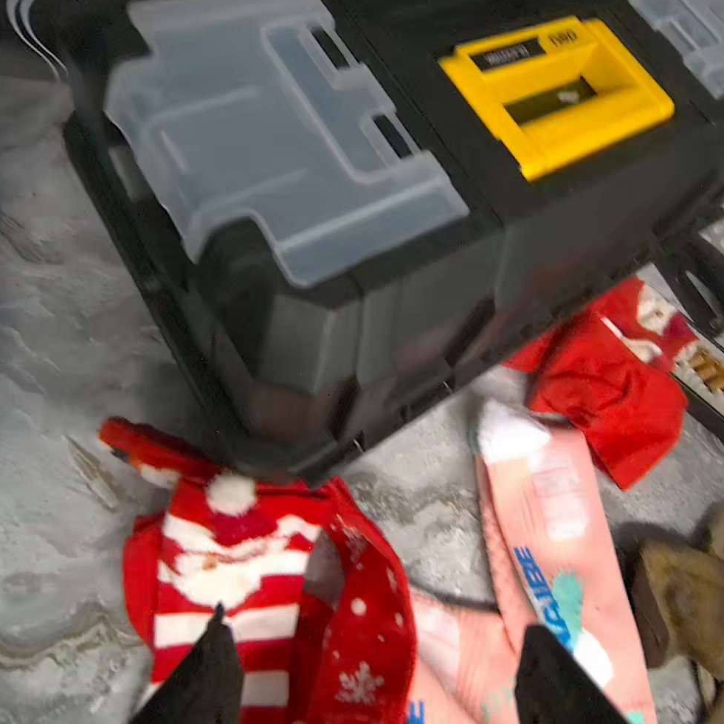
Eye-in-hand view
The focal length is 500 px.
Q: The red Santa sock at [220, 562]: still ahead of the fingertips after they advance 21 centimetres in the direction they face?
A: No.
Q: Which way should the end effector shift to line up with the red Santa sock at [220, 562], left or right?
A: Left, judging by the image.
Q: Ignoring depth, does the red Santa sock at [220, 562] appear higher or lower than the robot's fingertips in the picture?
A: In the picture, the red Santa sock at [220, 562] appears higher than the robot's fingertips.
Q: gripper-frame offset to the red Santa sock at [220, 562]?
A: It's 7.9 centimetres left, 9.8 centimetres down and 11.6 centimetres forward.
